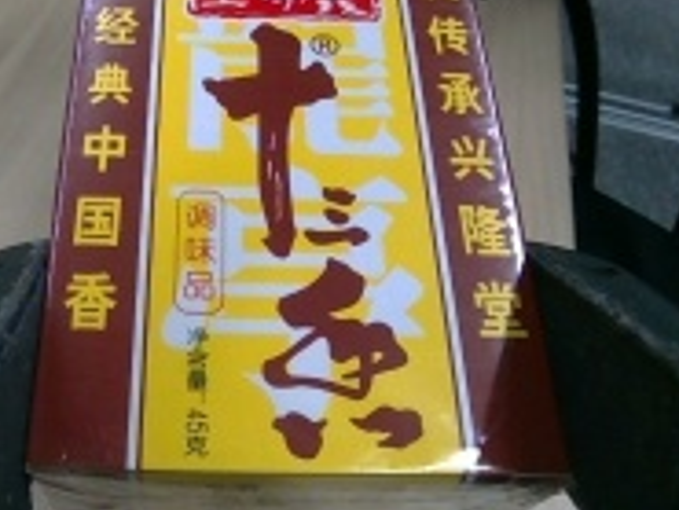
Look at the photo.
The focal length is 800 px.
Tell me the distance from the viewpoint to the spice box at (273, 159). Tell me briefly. 8.8 centimetres.
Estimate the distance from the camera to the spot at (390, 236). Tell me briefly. Approximately 8.5 centimetres.
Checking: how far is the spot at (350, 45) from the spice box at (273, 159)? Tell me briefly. The distance is about 2.0 centimetres.
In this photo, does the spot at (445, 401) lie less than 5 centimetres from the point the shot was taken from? nope
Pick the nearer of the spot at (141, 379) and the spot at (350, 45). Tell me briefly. The spot at (141, 379).
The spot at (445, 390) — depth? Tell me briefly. Approximately 7.9 centimetres.
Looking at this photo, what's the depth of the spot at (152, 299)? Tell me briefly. I'd estimate 7.9 centimetres.
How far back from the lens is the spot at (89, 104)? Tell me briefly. I'd estimate 9.0 centimetres.
